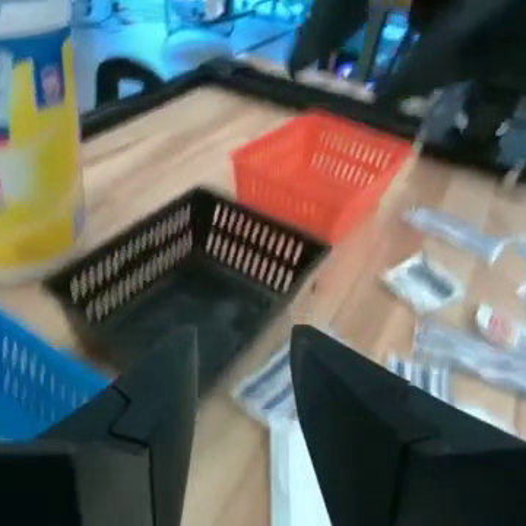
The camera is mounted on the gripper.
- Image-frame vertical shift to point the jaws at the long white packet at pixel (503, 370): down
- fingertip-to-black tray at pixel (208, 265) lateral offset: left 0.007 m
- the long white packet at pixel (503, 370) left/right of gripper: right
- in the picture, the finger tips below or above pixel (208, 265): below
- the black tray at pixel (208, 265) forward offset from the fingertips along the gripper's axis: 0.261 m
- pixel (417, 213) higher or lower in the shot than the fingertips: higher
